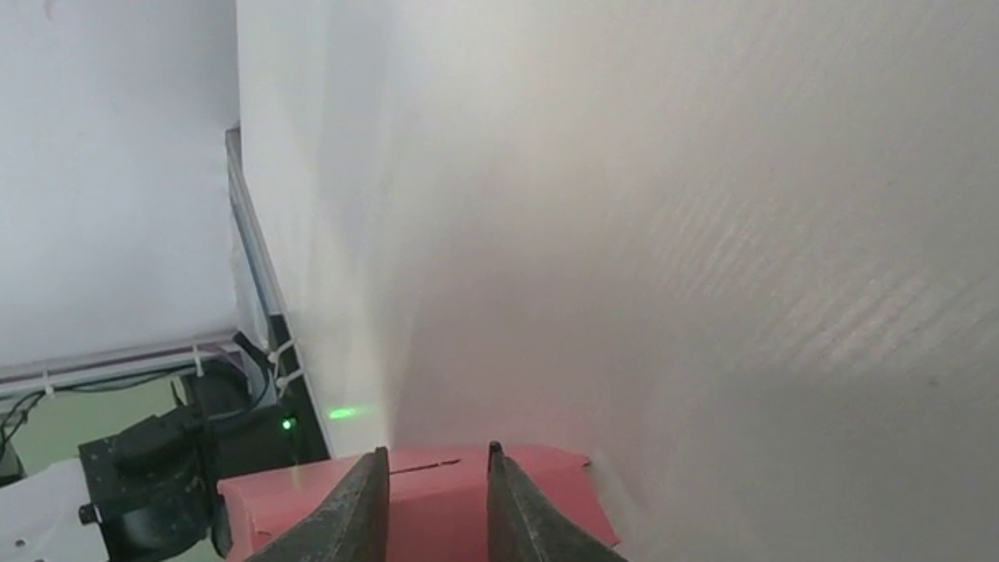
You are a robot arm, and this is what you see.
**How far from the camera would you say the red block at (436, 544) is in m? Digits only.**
0.154

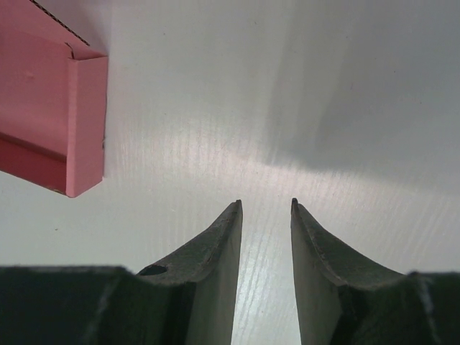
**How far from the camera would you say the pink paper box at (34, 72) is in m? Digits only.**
0.176

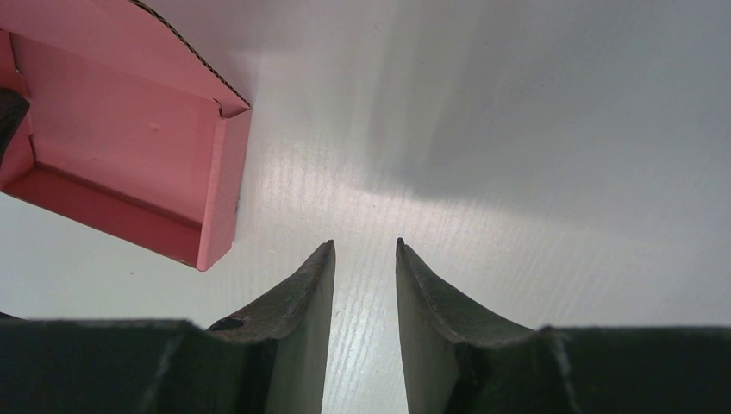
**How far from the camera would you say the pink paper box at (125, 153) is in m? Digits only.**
0.193

